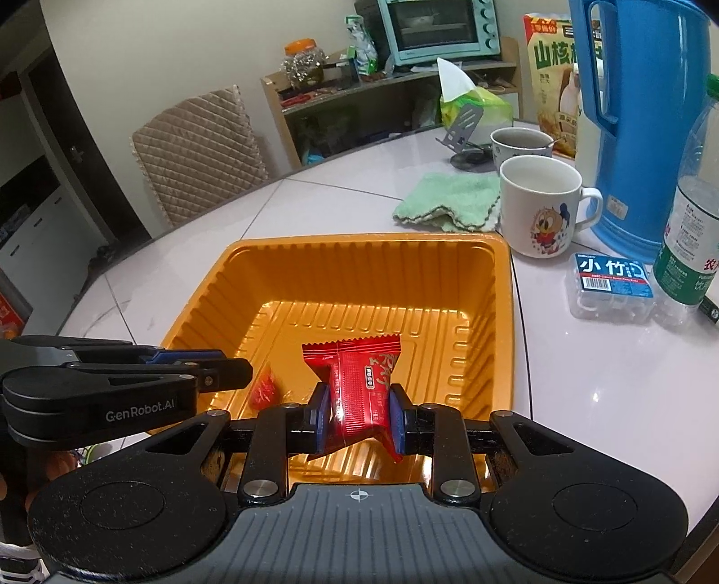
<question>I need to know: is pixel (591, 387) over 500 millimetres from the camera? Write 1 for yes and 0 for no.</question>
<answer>0</answer>
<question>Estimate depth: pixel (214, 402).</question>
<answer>282 millimetres</answer>
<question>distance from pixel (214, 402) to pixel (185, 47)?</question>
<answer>1327 millimetres</answer>
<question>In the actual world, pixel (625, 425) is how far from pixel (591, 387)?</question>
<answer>44 millimetres</answer>
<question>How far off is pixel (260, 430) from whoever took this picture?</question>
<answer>79 millimetres</answer>
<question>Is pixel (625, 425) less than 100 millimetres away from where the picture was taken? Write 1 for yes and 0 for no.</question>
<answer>0</answer>
